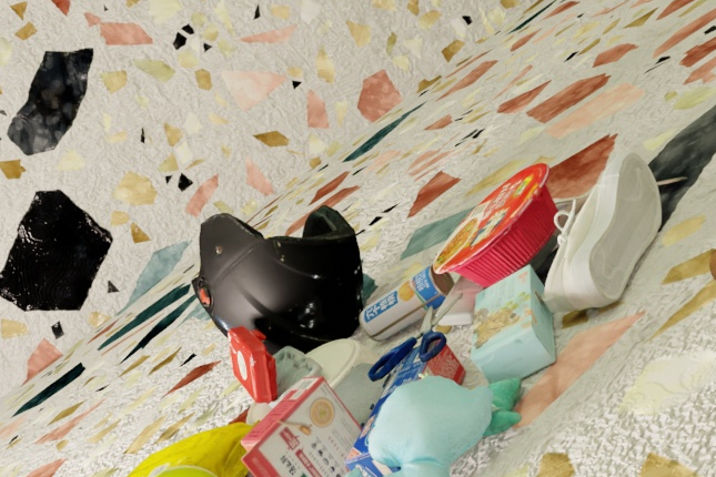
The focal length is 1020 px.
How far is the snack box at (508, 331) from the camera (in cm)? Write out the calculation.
Edge pixels: (522, 268), (521, 379)
Real size ~ 12.1 cm
Size in pixels = sqrt((522 - 521)**2 + (379 - 268)**2) = 111 px
Distance from the camera = focal length * real size / size in pixels = 1020 * 12.1 / 111 = 111.2 cm
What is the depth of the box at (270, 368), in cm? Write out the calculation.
Edge pixels: (232, 327), (275, 400)
Real size ~ 11.0 cm
Size in pixels = sqrt((275 - 232)**2 + (400 - 327)**2) = 85 px
Distance from the camera = focal length * real size / size in pixels = 1020 * 11.0 / 85 = 132.0 cm
